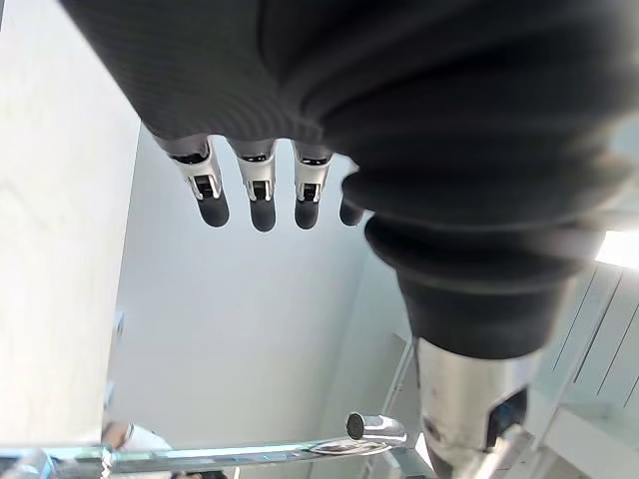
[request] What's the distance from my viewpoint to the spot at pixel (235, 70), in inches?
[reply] 3 in
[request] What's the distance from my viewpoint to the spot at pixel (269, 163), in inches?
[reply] 6 in
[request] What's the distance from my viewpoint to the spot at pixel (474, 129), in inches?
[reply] 2 in
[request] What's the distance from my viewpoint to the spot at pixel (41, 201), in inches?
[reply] 16 in
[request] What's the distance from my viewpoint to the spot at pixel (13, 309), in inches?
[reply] 15 in
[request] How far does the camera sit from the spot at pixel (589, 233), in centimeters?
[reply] 7 cm
